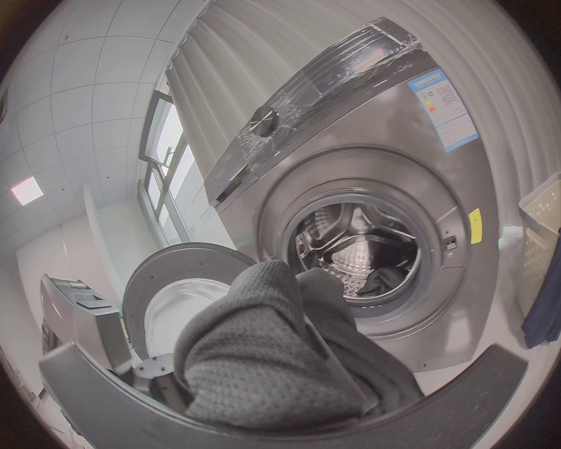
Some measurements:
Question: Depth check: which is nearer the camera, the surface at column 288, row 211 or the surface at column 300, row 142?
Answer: The surface at column 300, row 142 is nearer the lens.

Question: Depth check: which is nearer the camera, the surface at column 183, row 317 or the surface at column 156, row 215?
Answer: The surface at column 183, row 317 is nearer the lens.

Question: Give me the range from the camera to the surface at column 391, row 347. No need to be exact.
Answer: It's roughly 27cm from the lens.

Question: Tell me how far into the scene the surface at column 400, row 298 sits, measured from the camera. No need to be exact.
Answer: Depth: 26cm.

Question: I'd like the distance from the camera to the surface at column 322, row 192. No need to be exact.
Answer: That's 26cm.

